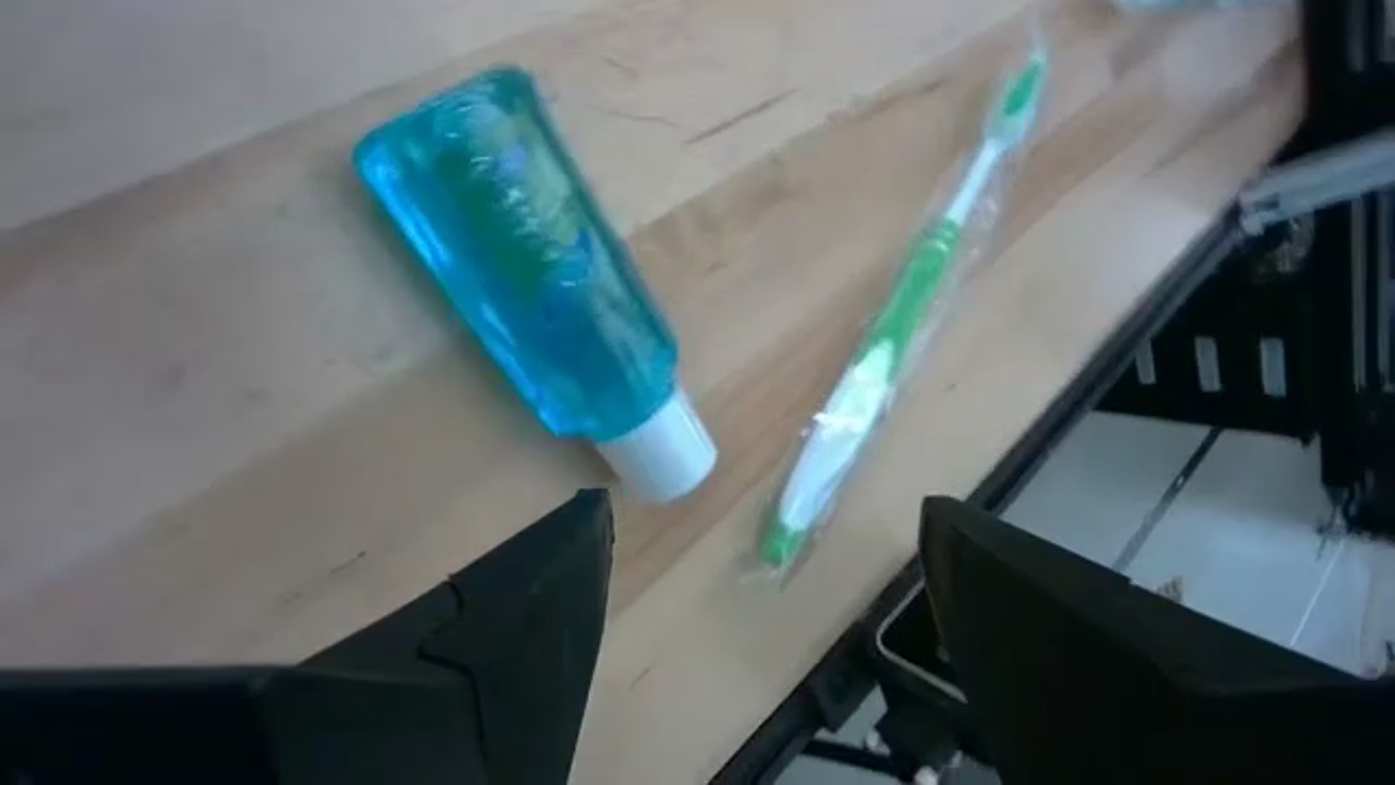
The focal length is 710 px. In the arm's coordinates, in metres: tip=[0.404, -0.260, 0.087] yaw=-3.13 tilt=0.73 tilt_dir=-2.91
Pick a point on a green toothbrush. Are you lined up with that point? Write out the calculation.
Green toothbrush: pixel (894, 328)
Going straight down, the gripper lands at: (586, 453)
Gap right in the image ≈ 0.102 m
Gap up in the image ≈ 0.020 m
Image right, in the arm's axes = (cos(yaw), sin(yaw)) = (cos(-3.13), sin(-3.13)) = (-1.000, -0.012)
Image up, in the arm's axes = (-sin(yaw), cos(yaw)) = (0.012, -1.000)
Move = gap right × image right + gap up × image up = 0.102 × (-1.000, -0.012) + 0.020 × (0.012, -1.000) = (-0.102, -0.021) m
New position = tip + move = (0.404, -0.260) + (-0.102, -0.021) = (0.302, -0.281) m
Length of the move = √((-0.102)² + (-0.021)²) = 0.104 m
Lined up (within 0.02 m)? 0.104 ≥ 0.02, so no
